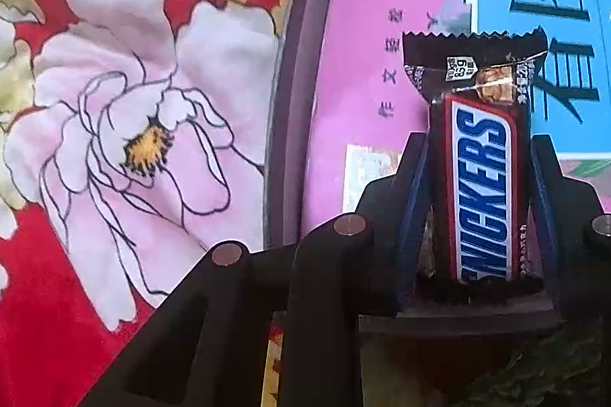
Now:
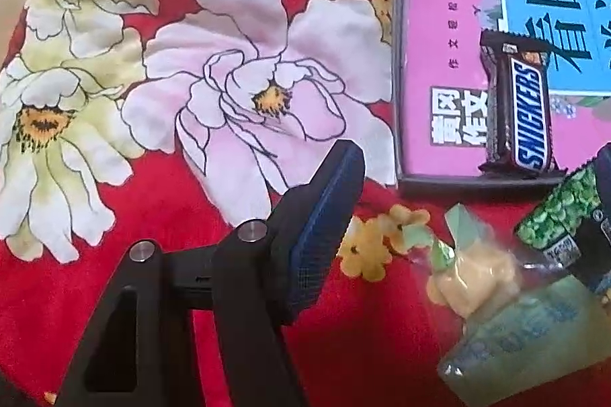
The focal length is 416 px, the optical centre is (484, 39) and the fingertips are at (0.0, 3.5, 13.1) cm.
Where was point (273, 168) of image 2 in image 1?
[132, 259]
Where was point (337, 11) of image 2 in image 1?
[224, 26]
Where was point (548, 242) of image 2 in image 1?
out of view
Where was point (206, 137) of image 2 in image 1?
[66, 203]
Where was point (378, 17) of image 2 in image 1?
[278, 35]
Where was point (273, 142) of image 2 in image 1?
[132, 224]
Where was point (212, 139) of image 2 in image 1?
[72, 207]
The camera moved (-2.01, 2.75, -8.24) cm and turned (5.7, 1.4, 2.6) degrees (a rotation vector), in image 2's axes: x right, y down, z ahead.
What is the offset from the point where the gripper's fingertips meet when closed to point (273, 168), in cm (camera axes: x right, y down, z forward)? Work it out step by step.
Match in image 1: (132, 259)
Lens distortion: too large to triangulate
Estimated depth ~ 15.3 cm
Right of the camera ~ -8.9 cm
Down from the camera ~ 5.4 cm
Offset = (right, down, depth) - fingertips = (-8.9, 5.4, 15.3) - (0.0, 3.5, 13.1) = (-8.9, 1.9, 2.2) cm
If I closed now, would that point be between the fingertips? no
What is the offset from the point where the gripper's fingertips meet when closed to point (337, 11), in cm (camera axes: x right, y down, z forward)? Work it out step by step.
Match in image 1: (224, 26)
Lens distortion: too large to triangulate
Estimated depth ~ 21.1 cm
Right of the camera ~ -7.8 cm
Down from the camera ~ -1.5 cm
Offset = (right, down, depth) - fingertips = (-7.8, -1.5, 21.1) - (0.0, 3.5, 13.1) = (-7.8, -5.0, 8.0) cm
If I closed now, would that point be between the fingertips? no
